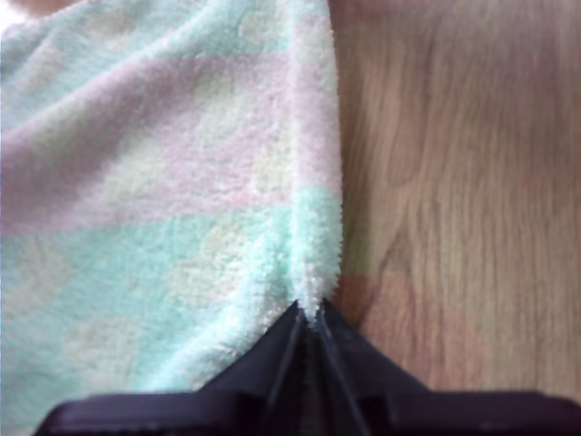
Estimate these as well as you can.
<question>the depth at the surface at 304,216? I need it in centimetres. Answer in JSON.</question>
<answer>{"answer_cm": 13.2}</answer>
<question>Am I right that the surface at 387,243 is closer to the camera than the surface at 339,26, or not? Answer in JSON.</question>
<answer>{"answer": true}</answer>
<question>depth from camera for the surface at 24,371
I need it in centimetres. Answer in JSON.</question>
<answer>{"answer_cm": 14.4}</answer>
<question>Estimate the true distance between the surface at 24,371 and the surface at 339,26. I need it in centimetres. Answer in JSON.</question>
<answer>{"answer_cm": 18.3}</answer>
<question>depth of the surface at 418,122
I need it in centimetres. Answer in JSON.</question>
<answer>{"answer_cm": 15.1}</answer>
